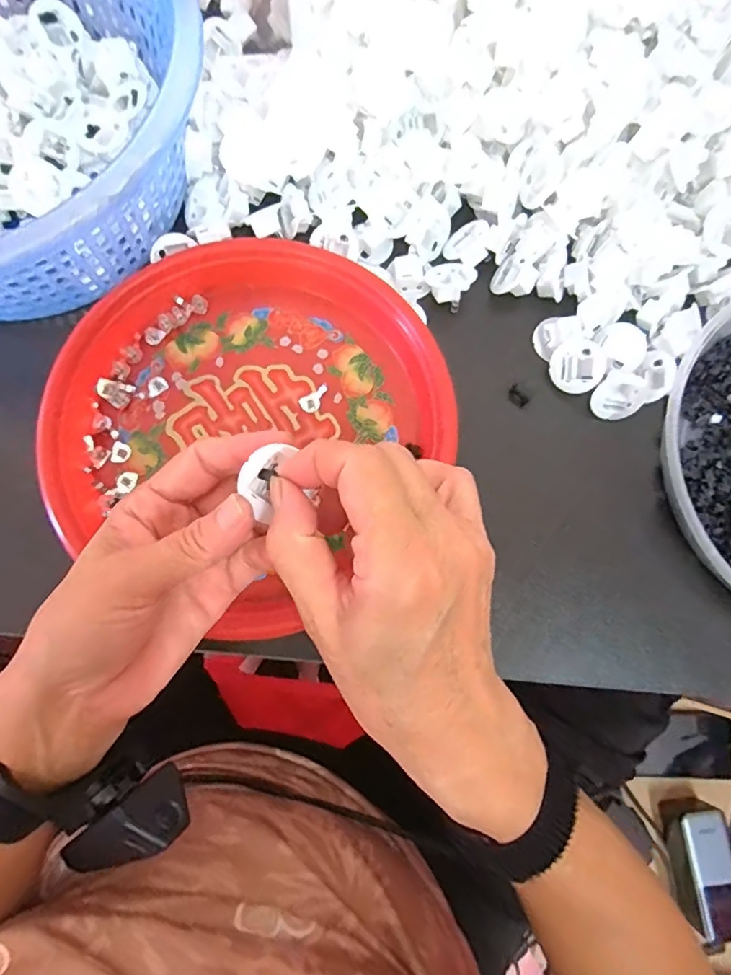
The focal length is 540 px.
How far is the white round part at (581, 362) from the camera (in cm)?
34.7
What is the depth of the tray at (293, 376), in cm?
33.6
